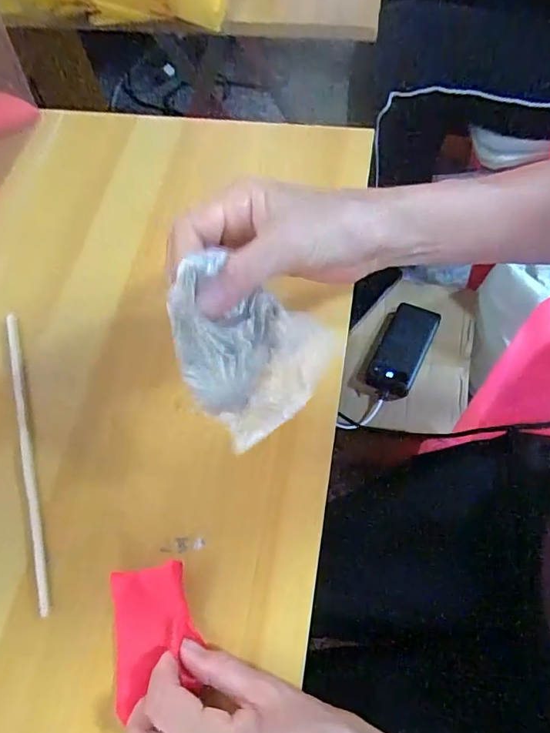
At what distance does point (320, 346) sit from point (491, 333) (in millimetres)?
613

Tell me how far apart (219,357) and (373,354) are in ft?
1.695

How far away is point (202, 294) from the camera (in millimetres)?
261

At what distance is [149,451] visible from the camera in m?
0.321

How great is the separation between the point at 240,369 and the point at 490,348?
634 millimetres

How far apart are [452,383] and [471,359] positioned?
0.093m

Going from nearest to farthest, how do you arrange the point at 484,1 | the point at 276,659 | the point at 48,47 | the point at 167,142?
the point at 276,659 → the point at 167,142 → the point at 484,1 → the point at 48,47

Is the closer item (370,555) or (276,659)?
(276,659)

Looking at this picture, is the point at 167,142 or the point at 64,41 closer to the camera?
the point at 167,142

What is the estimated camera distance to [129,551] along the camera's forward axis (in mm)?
290

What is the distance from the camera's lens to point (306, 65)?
0.724m

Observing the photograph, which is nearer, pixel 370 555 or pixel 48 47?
pixel 370 555

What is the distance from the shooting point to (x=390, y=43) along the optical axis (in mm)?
684

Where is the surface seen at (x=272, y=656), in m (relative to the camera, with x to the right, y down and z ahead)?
(-0.001, 0.171, 0.248)

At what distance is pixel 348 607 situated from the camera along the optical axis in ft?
1.238

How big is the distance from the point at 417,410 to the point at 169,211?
0.438 meters

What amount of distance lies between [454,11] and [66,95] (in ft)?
1.791

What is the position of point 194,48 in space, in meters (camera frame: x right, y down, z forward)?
(-0.097, -0.397, 0.703)

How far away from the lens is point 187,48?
0.703m

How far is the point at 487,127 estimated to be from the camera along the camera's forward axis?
0.726 metres

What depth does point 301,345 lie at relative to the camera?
10.02 inches

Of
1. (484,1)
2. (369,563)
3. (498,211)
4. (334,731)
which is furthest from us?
(484,1)

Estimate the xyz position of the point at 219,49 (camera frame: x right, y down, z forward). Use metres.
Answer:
(-0.066, -0.396, 0.700)
